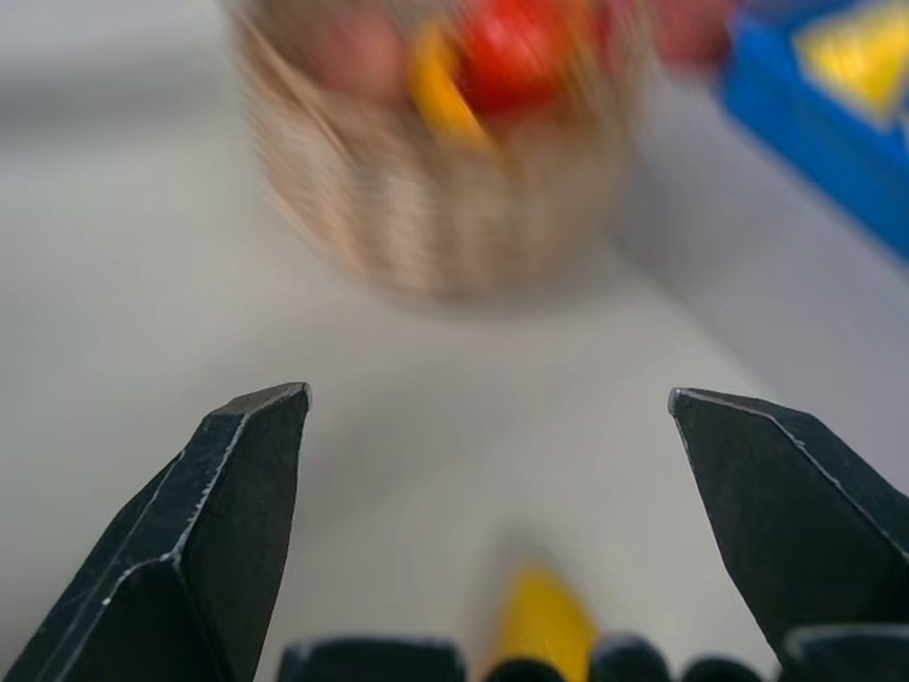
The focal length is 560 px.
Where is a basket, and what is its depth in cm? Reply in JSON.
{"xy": [428, 216], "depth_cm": 23.1}
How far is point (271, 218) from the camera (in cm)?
29.3
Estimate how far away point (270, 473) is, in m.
0.08
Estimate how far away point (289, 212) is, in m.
0.28
